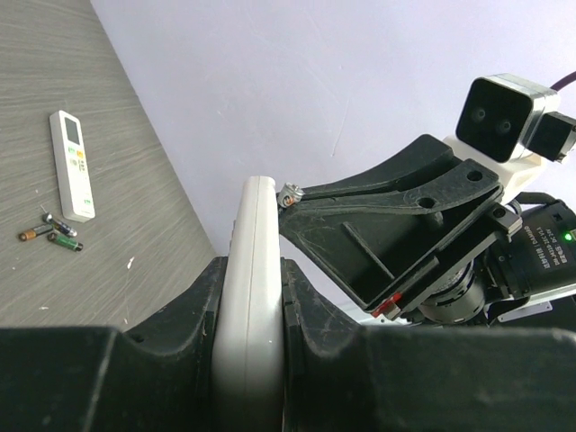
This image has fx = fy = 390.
1. Determine whether the white remote control near (78, 211) is narrower than 0.63 inches.
no
2. So how far away from us is the white bar near (247, 350) in this picture? Round it. Reply in plain English.
The camera is 4 inches from the white bar near (247, 350).
3. Work out how far the white remote control near (78, 211) is from the camera's viewpoint. Round it. Reply in plain English.
Its depth is about 19 inches.
